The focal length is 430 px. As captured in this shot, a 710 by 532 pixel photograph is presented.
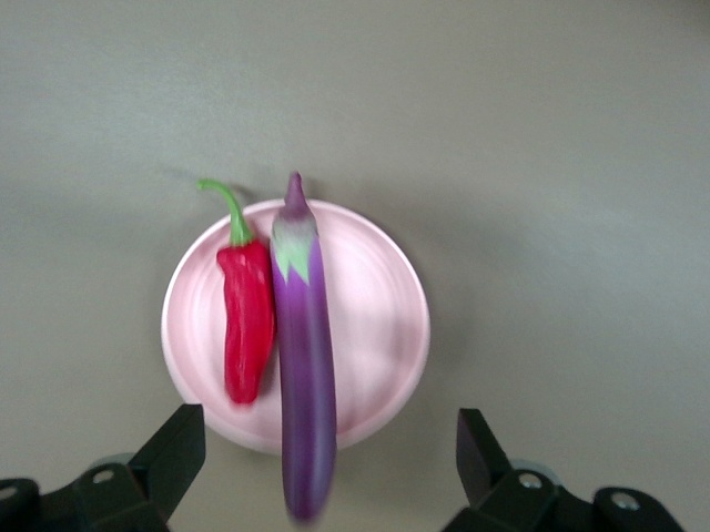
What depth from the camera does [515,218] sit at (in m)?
0.349

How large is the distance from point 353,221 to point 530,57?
0.185 meters

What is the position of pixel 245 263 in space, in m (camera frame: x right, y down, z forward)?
(-0.078, -0.005, 0.299)

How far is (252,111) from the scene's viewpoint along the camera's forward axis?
1.042 ft

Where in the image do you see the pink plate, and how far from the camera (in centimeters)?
(377,311), 34.7 centimeters

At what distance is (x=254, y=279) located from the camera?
300 millimetres

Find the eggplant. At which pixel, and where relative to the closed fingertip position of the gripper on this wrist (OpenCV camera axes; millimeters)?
(306,367), offset (-26, 6, 138)

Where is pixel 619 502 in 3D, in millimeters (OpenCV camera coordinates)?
(58, 52, 95)

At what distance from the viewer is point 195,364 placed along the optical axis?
1.108 feet

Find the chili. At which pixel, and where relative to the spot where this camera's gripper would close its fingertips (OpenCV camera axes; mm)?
[251, 321], offset (-66, -26, 142)

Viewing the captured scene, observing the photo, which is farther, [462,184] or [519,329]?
[519,329]

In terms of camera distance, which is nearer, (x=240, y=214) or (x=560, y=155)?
(x=240, y=214)

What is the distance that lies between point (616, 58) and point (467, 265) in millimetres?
196

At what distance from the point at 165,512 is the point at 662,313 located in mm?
411

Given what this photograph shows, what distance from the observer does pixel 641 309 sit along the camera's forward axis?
0.373 m

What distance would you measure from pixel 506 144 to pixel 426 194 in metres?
0.074

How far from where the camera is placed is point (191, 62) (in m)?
0.308

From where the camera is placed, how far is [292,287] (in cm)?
29.3

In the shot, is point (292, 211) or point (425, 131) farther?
point (425, 131)

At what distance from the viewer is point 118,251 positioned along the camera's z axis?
13.00 inches
